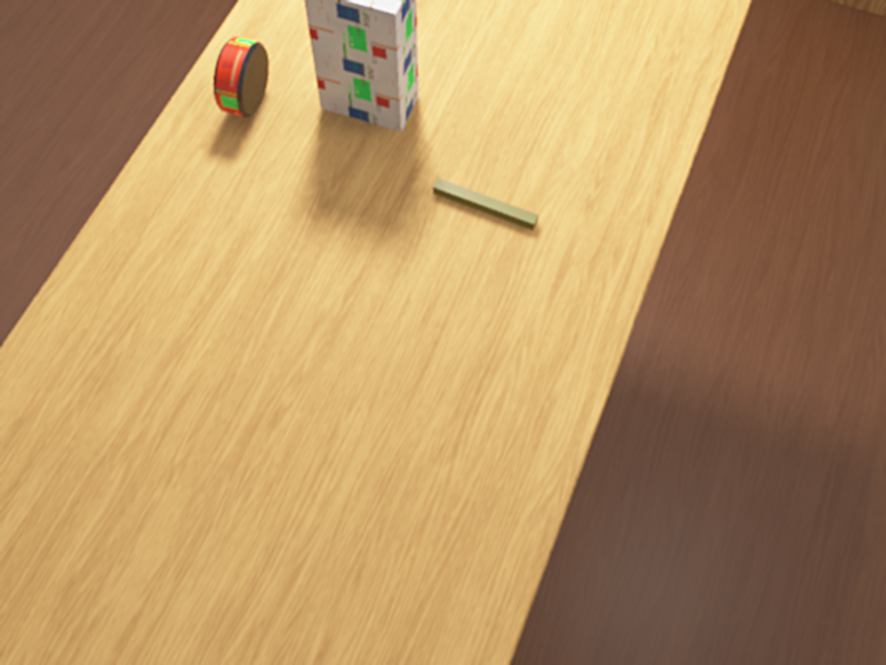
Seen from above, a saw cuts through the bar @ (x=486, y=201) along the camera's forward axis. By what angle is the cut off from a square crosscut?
approx. 24 deg
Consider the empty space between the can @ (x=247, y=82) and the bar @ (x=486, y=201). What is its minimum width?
approx. 22.9 cm
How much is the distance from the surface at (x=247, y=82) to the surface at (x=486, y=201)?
approx. 29.6 cm
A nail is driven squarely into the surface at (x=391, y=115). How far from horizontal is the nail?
approx. 0 deg
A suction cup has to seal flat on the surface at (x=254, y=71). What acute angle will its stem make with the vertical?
approx. 90 deg
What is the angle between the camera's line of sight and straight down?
approx. 28 deg
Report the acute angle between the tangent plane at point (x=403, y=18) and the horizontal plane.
approx. 90 deg
